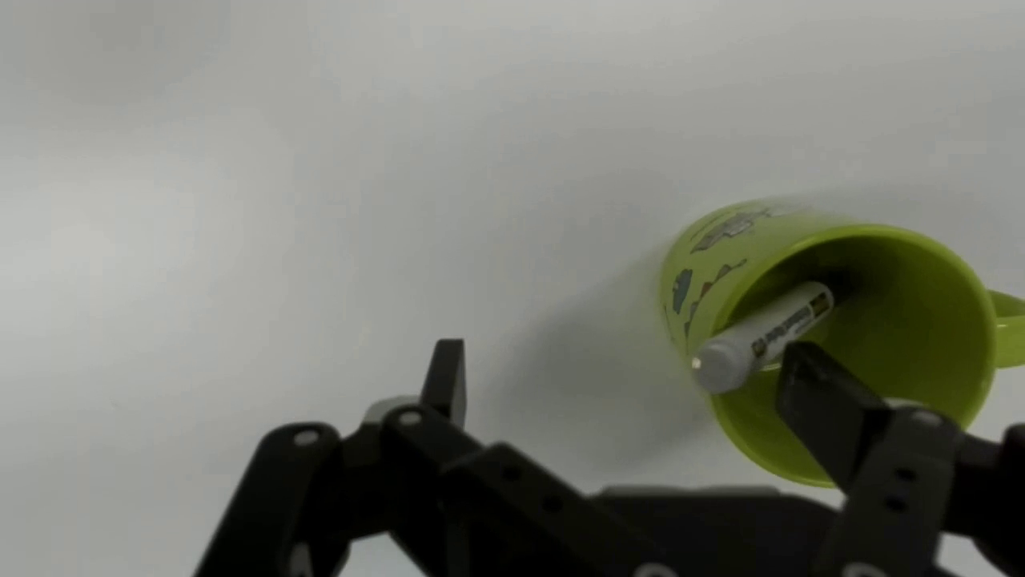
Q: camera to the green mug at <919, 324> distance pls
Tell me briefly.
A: The camera is 8.2 inches from the green mug at <919, 324>.
